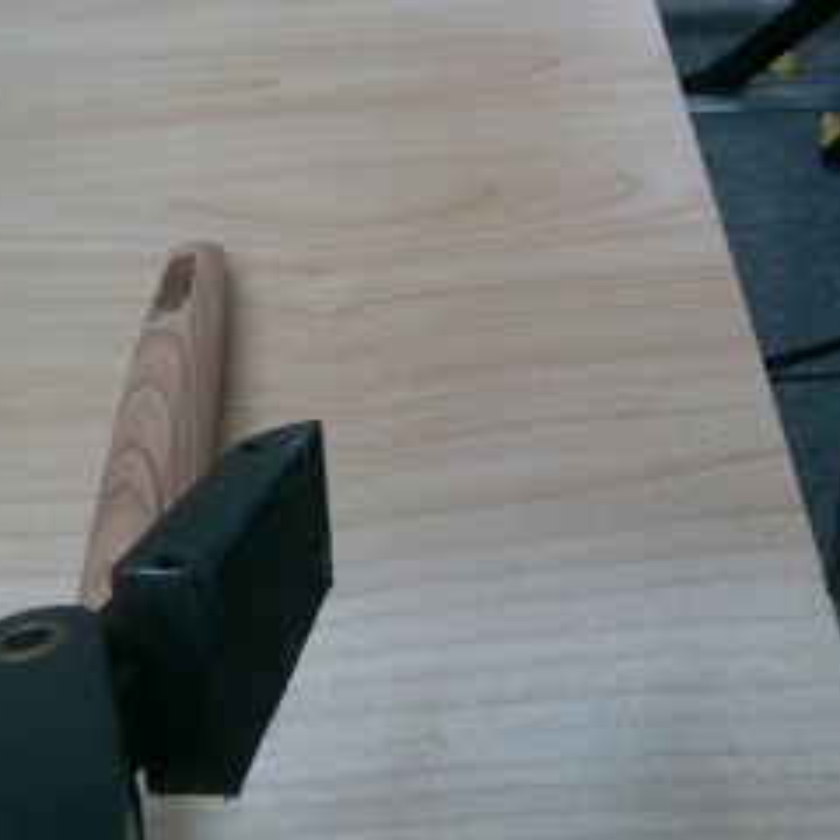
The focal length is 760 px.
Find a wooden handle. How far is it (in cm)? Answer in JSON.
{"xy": [159, 460], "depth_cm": 15.8}
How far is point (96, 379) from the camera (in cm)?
19.4
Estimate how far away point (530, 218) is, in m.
0.221
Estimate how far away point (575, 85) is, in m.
0.254
